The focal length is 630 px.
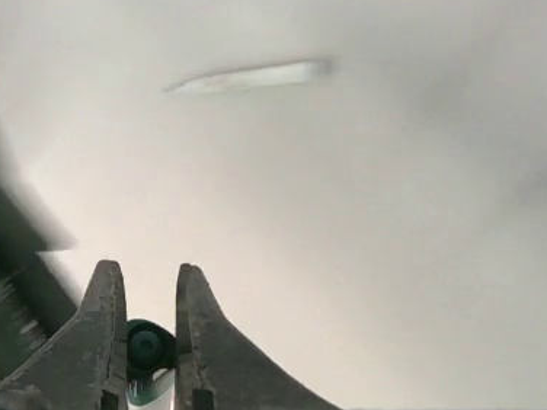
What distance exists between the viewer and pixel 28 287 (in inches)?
17.43

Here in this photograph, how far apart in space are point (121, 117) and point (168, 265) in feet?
0.405

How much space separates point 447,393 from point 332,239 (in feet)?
0.356

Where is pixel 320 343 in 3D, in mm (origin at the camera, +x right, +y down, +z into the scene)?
(27, 84, 389)

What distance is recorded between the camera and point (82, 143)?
0.466m

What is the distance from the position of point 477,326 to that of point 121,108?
28.4cm

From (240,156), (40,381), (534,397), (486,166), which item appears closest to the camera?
(40,381)

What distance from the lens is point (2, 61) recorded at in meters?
0.506

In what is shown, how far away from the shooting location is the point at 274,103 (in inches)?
17.33

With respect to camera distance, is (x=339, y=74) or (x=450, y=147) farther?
(x=339, y=74)

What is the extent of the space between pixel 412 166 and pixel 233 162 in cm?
11.5

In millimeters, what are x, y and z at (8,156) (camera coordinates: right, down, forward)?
(-214, -40, 480)

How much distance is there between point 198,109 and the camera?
1.483 ft

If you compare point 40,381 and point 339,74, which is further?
point 339,74

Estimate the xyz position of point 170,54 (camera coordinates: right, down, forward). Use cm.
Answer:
(-7.8, -11.4, 47.0)

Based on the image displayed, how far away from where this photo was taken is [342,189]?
1.355ft

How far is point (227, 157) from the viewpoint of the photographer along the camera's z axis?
0.437 meters

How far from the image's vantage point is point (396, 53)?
43.1 centimetres

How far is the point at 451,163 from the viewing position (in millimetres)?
403

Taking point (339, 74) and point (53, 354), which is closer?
point (53, 354)

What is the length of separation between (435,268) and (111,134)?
9.63 inches

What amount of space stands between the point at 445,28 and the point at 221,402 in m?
0.397

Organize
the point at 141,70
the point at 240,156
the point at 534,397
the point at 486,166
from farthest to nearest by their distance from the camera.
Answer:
the point at 141,70 → the point at 240,156 → the point at 486,166 → the point at 534,397
